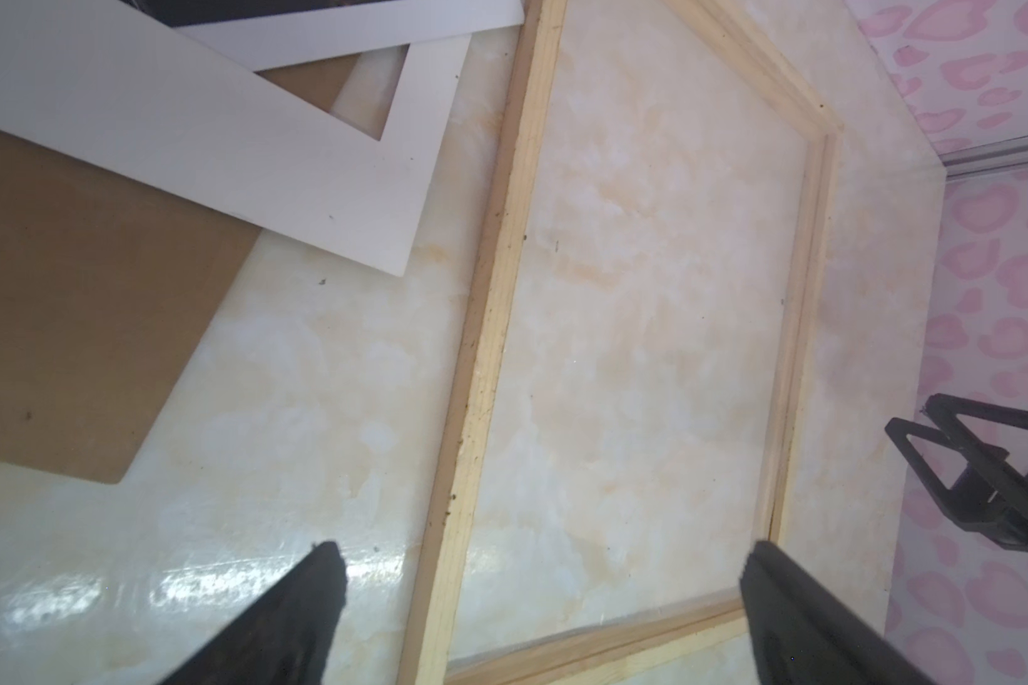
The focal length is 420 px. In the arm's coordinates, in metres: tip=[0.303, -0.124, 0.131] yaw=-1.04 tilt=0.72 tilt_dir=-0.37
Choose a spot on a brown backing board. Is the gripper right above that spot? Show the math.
Brown backing board: pixel (72, 313)
Going straight down, the gripper lands at: (384, 430)
Offset right in the image ≈ -0.098 m
Offset up in the image ≈ 0.053 m
Image right, in the arm's axes = (cos(yaw), sin(yaw)) = (cos(-1.04), sin(-1.04)) = (0.506, -0.862)
Image up, in the arm's axes = (-sin(yaw), cos(yaw)) = (0.862, 0.506)
Move = offset right × image right + offset up × image up = -0.098 × (0.506, -0.862) + 0.053 × (0.862, 0.506) = (-0.004, 0.111) m
Goal = tip + move = (0.303, -0.124) + (-0.004, 0.111) = (0.299, -0.013) m
Length of the move = √((-0.004)² + 0.111²) = 0.111 m
Lined up (within 0.02 m)? 0.111 ≥ 0.02, so no
